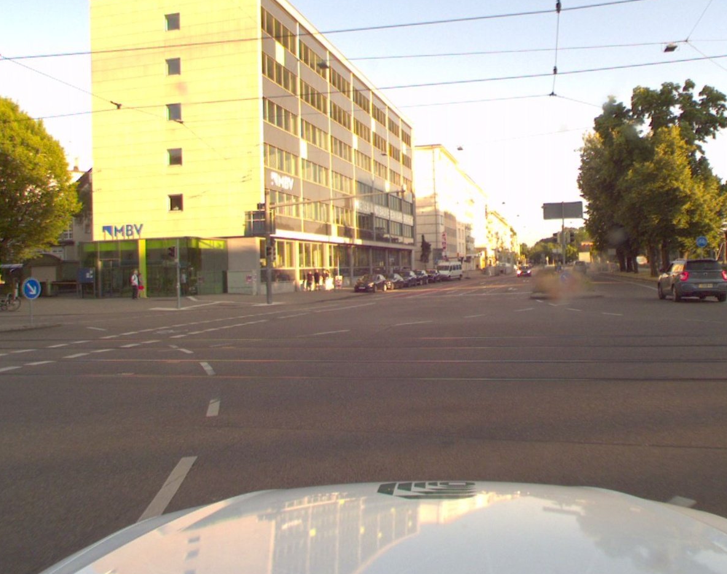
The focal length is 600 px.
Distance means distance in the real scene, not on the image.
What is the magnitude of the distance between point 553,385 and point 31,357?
33.3ft

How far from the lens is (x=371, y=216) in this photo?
68.2m

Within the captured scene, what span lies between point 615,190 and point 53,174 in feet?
140

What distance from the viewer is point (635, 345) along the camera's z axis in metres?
10.2

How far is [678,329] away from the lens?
38.9ft

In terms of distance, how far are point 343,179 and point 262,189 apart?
18.3m

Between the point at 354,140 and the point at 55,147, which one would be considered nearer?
the point at 55,147

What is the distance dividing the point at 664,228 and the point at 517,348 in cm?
3715

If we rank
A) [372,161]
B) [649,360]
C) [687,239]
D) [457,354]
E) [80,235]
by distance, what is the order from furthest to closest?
[80,235], [372,161], [687,239], [457,354], [649,360]

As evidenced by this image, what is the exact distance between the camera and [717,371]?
7.45m

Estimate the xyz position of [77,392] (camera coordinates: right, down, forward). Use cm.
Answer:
(-362, 132, 815)

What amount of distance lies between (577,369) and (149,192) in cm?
4242

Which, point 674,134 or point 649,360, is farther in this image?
point 674,134

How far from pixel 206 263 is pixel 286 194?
319 inches

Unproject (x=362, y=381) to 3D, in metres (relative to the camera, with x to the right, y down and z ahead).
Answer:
(0.03, 1.23, 8.04)

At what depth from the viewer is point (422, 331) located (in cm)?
1369

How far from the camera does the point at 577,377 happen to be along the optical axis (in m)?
7.53

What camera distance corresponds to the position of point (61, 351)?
1306cm

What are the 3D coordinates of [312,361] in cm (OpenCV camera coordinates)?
(-77, 118, 990)

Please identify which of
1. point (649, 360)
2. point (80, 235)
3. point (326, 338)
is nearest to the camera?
point (649, 360)

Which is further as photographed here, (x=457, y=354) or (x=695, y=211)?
(x=695, y=211)

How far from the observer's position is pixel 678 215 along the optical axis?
3798 cm

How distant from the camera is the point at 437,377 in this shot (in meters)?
8.07
